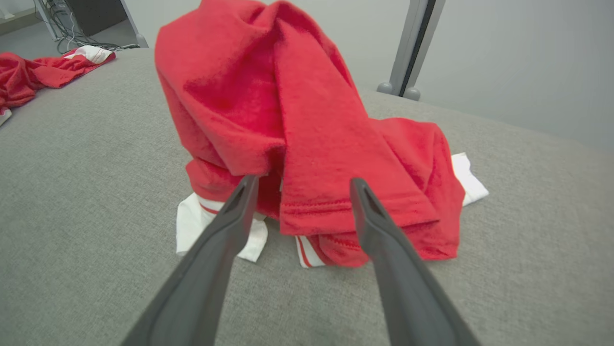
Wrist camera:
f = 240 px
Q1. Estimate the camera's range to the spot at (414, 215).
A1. approximately 13.7 cm

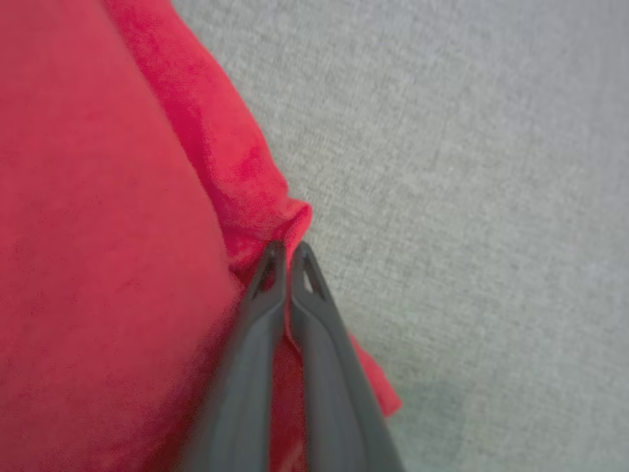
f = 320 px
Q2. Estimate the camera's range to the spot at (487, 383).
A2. approximately 12.1 cm

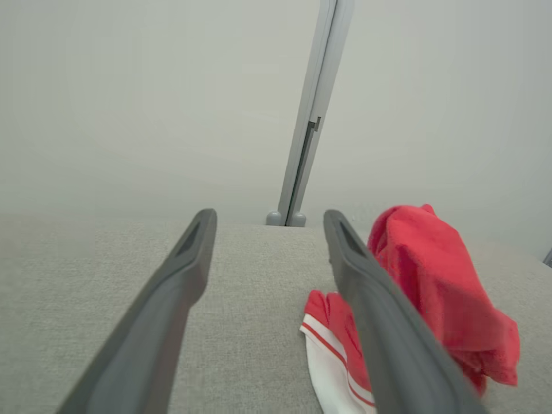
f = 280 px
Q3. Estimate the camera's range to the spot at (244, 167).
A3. approximately 69.0 cm

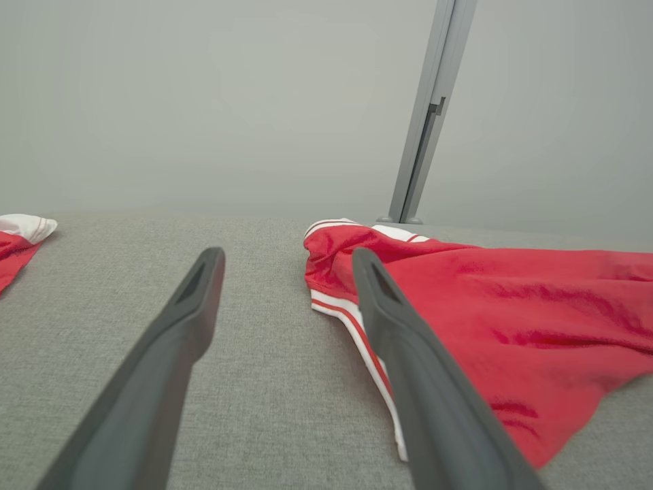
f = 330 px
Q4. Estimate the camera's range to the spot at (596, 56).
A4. approximately 64.2 cm

